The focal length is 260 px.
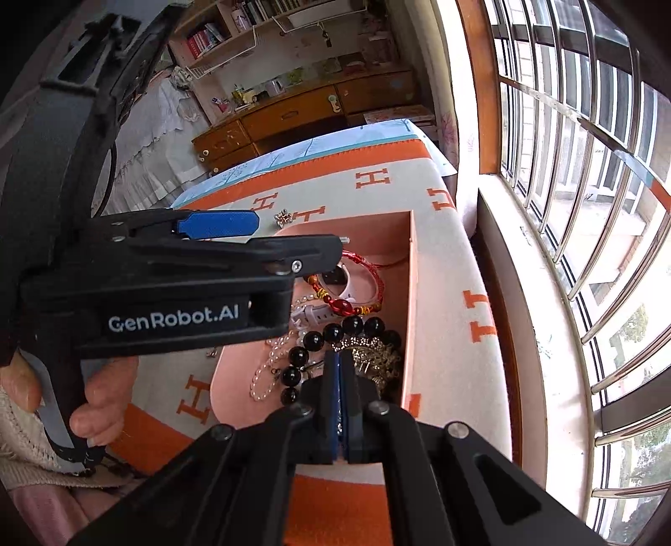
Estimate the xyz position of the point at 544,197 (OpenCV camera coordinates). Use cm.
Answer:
(60.1, -26.4, 52.1)

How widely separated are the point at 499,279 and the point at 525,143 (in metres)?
0.46

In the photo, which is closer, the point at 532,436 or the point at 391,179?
the point at 391,179

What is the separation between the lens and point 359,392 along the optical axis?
90 millimetres

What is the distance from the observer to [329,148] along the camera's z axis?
0.45 m

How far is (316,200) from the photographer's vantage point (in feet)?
1.09

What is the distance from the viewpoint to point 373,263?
226mm

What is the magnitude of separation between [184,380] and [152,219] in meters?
0.18

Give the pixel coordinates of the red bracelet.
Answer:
[369,269]

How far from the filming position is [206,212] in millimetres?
145

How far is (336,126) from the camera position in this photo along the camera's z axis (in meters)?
1.07

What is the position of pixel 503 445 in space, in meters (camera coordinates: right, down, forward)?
(0.105, 0.098, 0.113)

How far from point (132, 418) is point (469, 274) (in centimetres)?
40.0

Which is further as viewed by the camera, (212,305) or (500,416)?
(500,416)

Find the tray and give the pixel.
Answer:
(409, 294)

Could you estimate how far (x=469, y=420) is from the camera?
13.3cm

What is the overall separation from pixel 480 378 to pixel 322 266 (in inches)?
5.02

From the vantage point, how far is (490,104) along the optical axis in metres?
0.58

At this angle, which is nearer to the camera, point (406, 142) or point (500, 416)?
point (500, 416)
